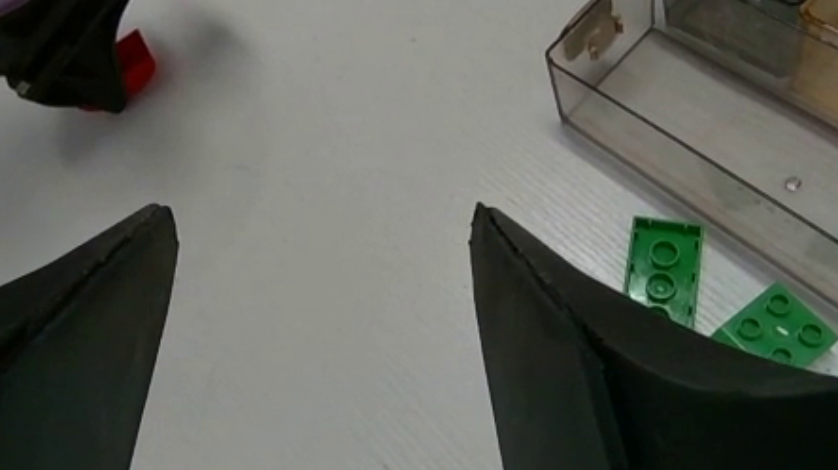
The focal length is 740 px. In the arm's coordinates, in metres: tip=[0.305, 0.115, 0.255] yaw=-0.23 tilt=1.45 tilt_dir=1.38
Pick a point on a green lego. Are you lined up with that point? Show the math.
Green lego: pixel (665, 246)
Going straight down, the gripper lands at: (504, 439)
Error right in the image ≈ 0.086 m
Error up in the image ≈ 0.081 m
Image right, in the arm's axes = (cos(yaw), sin(yaw)) = (cos(-0.23), sin(-0.23)) = (0.974, -0.228)
Image up, in the arm's axes = (-sin(yaw), cos(yaw)) = (0.228, 0.974)
Move = error right × image right + error up × image up = 0.086 × (0.974, -0.228) + 0.081 × (0.228, 0.974) = (0.102, 0.059) m
Goal = tip + move = (0.305, 0.115) + (0.102, 0.059) = (0.407, 0.174) m
Length of the move = √(0.102² + 0.059²) = 0.118 m
Lined up (within 0.02 m)? 0.118 ≥ 0.02, so no
